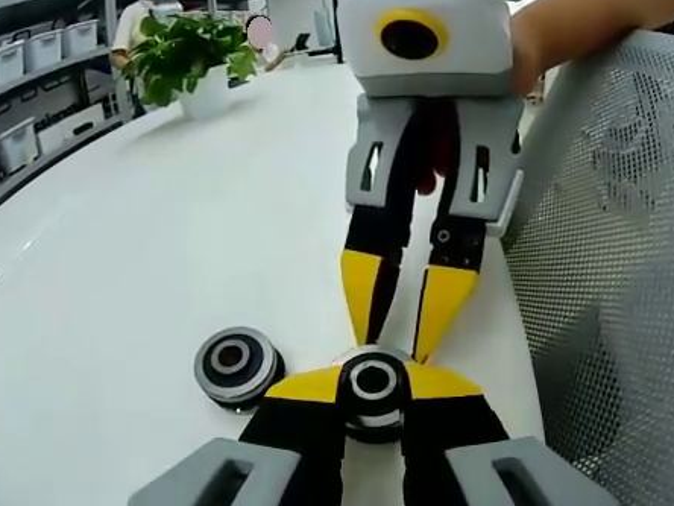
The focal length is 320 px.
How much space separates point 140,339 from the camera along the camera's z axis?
176 millimetres

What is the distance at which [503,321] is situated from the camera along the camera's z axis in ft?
0.523

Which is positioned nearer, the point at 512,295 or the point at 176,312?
the point at 512,295

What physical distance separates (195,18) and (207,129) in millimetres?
335

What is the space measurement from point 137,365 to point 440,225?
18.8cm

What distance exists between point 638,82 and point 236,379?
0.292m

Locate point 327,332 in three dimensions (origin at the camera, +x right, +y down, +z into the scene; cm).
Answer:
(-0.6, 4.3, 17.3)

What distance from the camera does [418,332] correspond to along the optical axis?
0.432ft

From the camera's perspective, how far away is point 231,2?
3.159 meters

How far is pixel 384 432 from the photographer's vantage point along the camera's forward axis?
0.112 metres

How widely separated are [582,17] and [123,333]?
39.6cm

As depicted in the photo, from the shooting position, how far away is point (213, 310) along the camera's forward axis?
19.4 centimetres

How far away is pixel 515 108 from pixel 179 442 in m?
0.221

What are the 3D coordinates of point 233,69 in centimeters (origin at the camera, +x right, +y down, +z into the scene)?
(-26.9, -43.1, 65.8)

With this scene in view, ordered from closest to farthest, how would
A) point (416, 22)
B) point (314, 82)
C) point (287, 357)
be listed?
point (416, 22) → point (287, 357) → point (314, 82)

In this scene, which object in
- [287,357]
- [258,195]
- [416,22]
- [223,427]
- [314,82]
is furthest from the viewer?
[314,82]

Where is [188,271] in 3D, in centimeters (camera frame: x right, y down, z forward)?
(-11.4, 1.6, 22.9)

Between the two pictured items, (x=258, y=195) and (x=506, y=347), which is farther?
(x=258, y=195)

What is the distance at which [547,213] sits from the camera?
197 mm

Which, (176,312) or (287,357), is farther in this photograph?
(176,312)

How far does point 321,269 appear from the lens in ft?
0.708

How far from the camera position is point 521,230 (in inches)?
8.81

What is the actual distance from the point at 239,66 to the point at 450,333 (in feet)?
2.480
